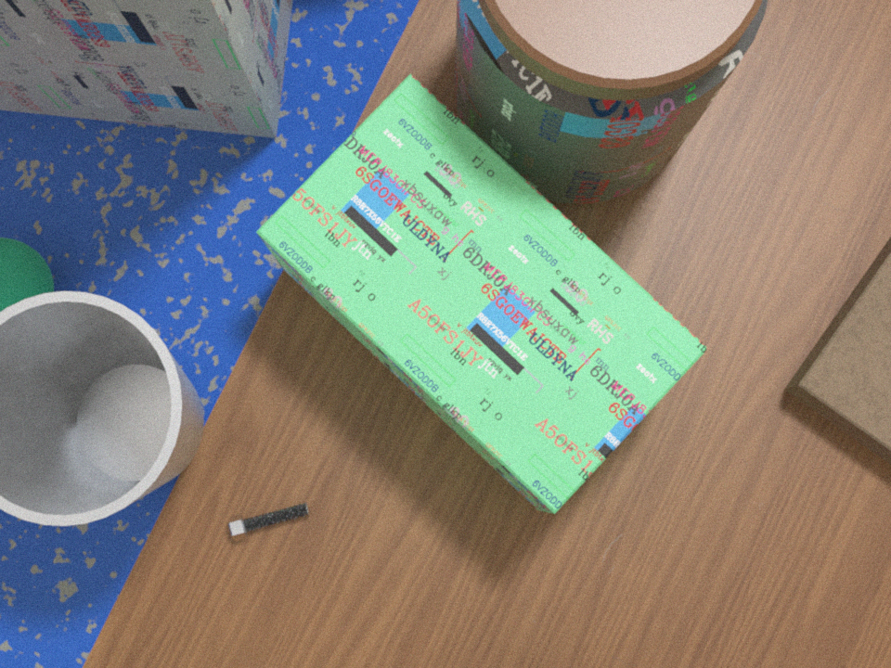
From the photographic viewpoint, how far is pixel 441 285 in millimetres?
421

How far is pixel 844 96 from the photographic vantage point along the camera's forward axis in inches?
19.84

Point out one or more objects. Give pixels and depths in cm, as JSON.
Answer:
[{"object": "bolt", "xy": [264, 520], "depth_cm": 48.1}, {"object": "cup", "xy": [88, 409], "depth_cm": 48.7}]

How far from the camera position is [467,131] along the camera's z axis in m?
0.427

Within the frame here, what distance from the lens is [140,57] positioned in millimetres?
418

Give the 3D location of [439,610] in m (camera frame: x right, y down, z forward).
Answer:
(-0.002, 0.096, 0.483)

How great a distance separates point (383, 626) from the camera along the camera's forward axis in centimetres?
48.3

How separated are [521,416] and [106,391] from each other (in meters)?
0.158

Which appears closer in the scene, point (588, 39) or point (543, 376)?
point (588, 39)

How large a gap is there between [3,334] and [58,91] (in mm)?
103

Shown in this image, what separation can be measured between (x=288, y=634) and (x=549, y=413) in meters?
0.134

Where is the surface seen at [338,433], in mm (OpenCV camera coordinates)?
(-38, 35, 490)

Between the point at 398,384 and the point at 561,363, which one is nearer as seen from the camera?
the point at 561,363

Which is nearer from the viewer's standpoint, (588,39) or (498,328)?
(588,39)

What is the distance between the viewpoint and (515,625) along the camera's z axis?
48.3 cm

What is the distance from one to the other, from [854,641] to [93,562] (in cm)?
26.6

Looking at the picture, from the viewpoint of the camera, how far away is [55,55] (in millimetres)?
425

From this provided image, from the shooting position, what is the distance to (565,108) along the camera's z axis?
380mm
